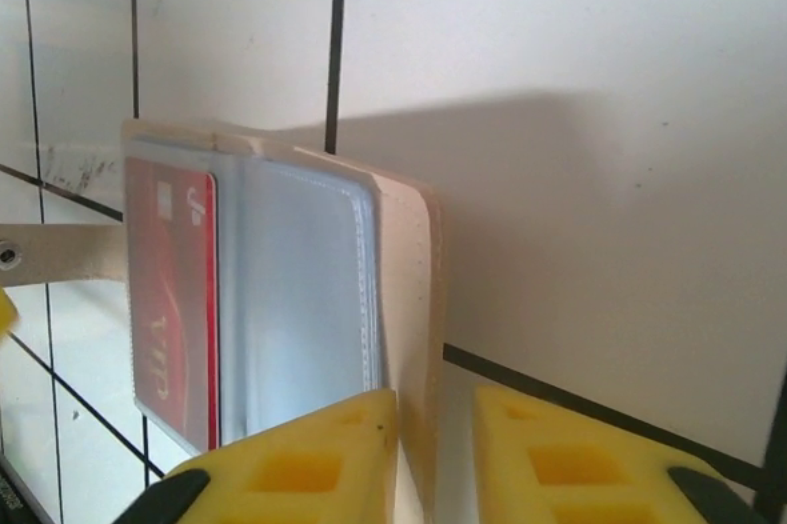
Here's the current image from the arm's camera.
> fingertips to the red card at (171, 295), forward component along the approach axis only? Say it as you would aloud.
Sixty-three millimetres.
> To center the gripper on the red card at (171, 295), go left or right?
Left.
